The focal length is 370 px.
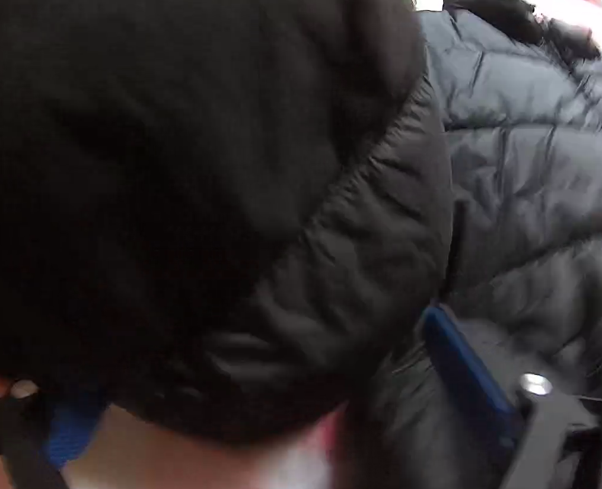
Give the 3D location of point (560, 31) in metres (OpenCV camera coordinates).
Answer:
(0.212, -0.161, 0.199)

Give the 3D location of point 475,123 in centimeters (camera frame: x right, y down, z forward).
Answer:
(9.3, -6.1, 17.0)

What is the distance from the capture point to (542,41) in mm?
209

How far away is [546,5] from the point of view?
14.04 inches

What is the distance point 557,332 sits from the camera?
0.122 metres

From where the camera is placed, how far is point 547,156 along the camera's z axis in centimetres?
15.3

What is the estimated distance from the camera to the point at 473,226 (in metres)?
0.151

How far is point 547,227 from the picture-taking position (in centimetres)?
14.0

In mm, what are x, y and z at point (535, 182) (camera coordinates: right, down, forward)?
(115, -27, 150)

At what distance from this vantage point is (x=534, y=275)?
5.43 inches

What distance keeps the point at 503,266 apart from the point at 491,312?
0.070ft

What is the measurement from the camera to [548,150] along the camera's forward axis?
15.3 centimetres

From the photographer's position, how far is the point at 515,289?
13.9cm
